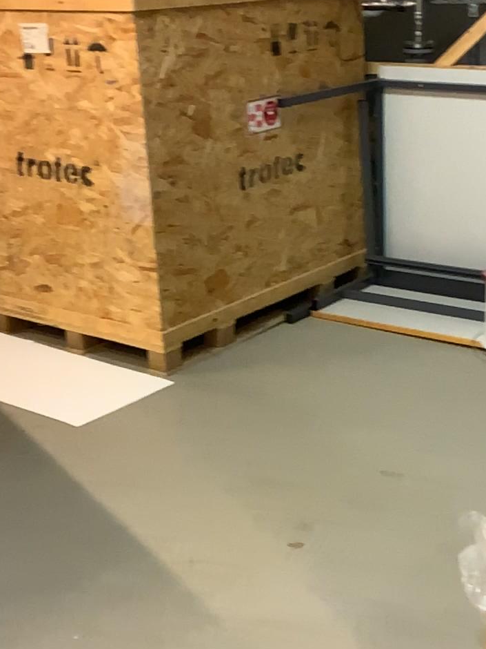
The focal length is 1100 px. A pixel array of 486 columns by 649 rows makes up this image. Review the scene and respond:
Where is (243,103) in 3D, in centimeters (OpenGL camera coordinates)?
(0, 87, -432)

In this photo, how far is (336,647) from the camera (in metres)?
2.49

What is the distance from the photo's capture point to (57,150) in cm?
421

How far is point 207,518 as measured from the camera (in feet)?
10.2

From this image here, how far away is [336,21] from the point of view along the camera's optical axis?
4685 mm

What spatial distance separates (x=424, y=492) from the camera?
3.17 m

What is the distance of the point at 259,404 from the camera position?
383 cm

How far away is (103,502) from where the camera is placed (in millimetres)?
3223

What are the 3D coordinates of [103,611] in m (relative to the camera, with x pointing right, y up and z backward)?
(-0.33, -0.69, -2.70)

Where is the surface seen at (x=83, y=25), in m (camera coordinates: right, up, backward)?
(-0.56, 1.05, -3.92)

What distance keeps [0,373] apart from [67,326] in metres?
0.36

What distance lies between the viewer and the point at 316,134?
4705mm

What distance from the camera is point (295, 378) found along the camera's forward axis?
13.2 feet
